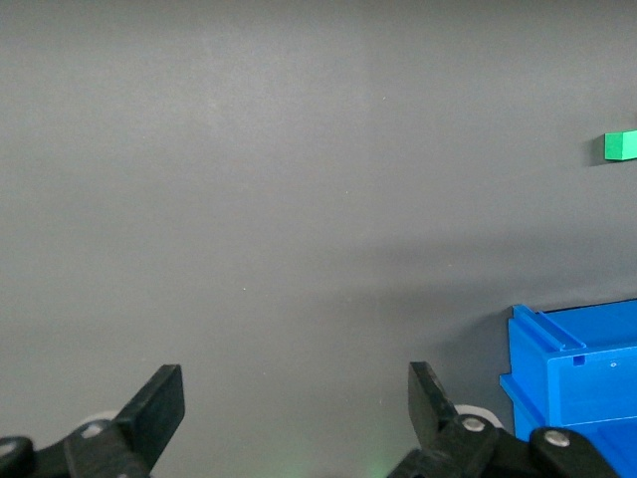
Query: how far between pixel (240, 240) and pixel (472, 149)
(in cm) Answer in a sentence.
Result: The vector from pixel (240, 240) to pixel (472, 149) has a length of 35.1 cm.
Query: Measure how far pixel (70, 426) and pixel (589, 162) are from each other. (in cm) Answer in a sentence.
Result: From pixel (70, 426) to pixel (589, 162) it is 91.1 cm.
Query: What depth does the camera see pixel (70, 426) at in cm? Answer in a sentence.
Result: Pixel (70, 426) lies at roughly 65.0 cm from the camera.
Query: How far away does pixel (589, 162) sit from the point where this was shot in cm? Answer in a sentence.
Result: The distance between the lens and pixel (589, 162) is 52.8 cm.
